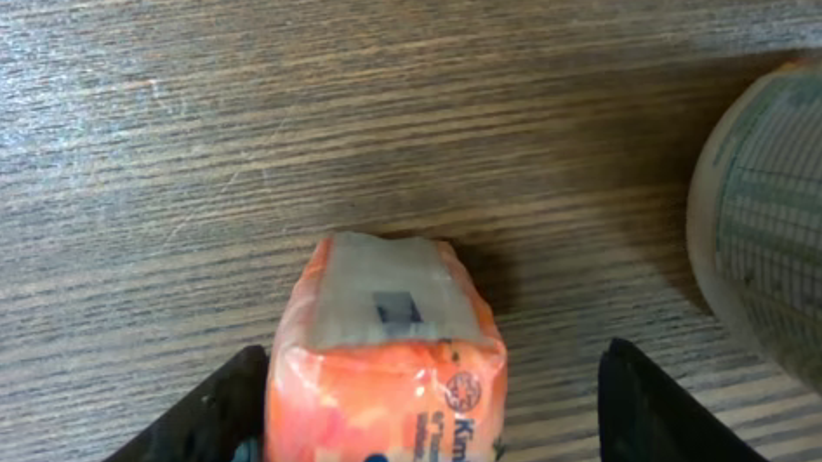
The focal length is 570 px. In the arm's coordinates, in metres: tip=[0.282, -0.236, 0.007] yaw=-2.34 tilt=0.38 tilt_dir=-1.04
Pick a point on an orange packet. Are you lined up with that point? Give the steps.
Orange packet: pixel (390, 351)
Where the gripper would land: (432, 375)
Error right in the image ≈ -0.008 m
Error up in the image ≈ 0.015 m
Image right, in the arm's axes = (cos(yaw), sin(yaw)) = (cos(-2.34), sin(-2.34)) = (-0.696, -0.718)
Image up, in the arm's axes = (-sin(yaw), cos(yaw)) = (0.718, -0.696)
Move = error right * image right + error up * image up = -0.008 * (-0.696, -0.718) + 0.015 * (0.718, -0.696) = (0.016, -0.005) m
Target = tip + move = (0.282, -0.236) + (0.016, -0.005) = (0.298, -0.241) m
Length of the move = sqrt(0.016^2 + (-0.005)^2) = 0.017 m
Lined up (within 0.02 m)? 0.017 < 0.02, so yes
